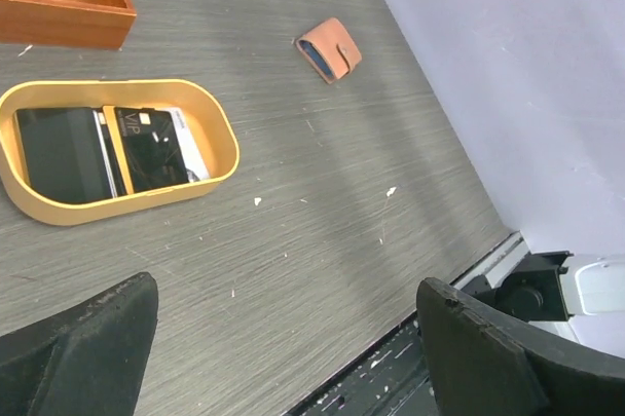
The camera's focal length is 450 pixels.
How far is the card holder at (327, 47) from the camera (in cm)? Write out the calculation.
Physical size ≈ 7.5 cm
Opposite edges: (314, 28), (345, 74)
Apparent size = √((345 − 314)² + (74 − 28)²) = 55 px
Distance = focal length × physical size / apparent size = 450 × 7.5 / 55 = 61.4 cm
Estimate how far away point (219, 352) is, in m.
0.37
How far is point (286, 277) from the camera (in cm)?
44.6
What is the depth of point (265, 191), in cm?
47.0
